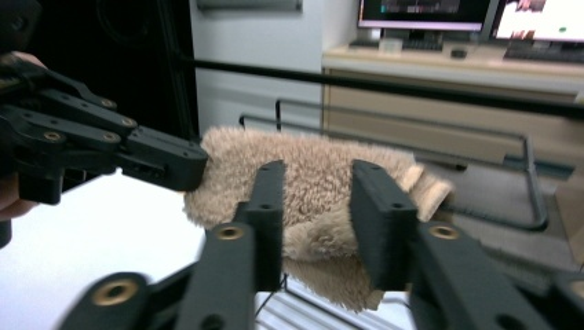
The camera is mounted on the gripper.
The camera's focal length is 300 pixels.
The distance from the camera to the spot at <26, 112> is 13.9 centimetres.
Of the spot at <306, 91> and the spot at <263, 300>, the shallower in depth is the spot at <263, 300>.
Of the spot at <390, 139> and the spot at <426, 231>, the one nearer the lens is the spot at <426, 231>.
